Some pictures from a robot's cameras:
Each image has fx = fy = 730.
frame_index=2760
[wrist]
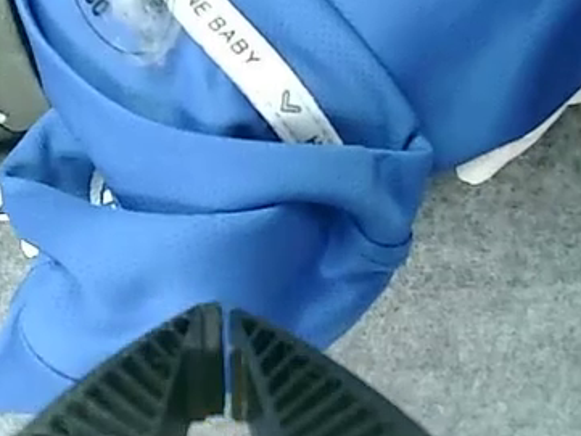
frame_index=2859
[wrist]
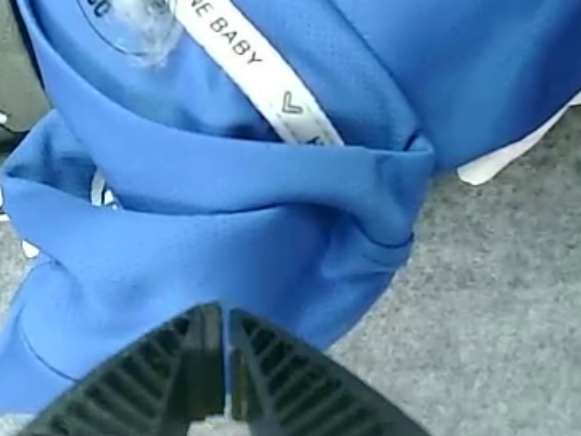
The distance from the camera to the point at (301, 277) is 5.8 in.
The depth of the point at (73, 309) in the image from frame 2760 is 5.6 in.
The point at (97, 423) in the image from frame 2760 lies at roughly 3.7 in from the camera.
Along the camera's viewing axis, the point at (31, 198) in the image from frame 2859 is 6.0 in out.
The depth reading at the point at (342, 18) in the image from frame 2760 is 5.7 in.
